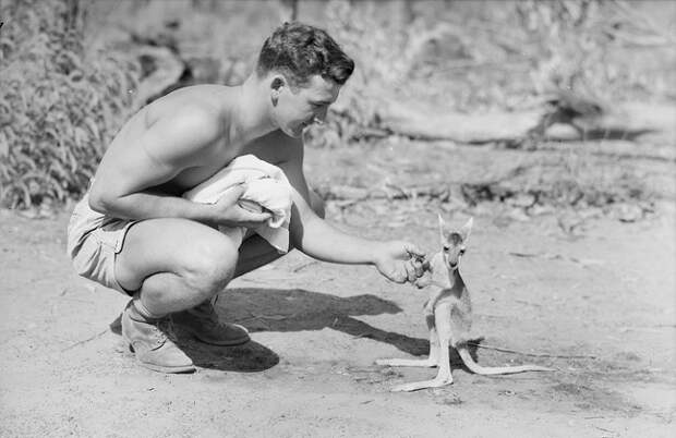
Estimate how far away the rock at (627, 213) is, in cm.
662.1
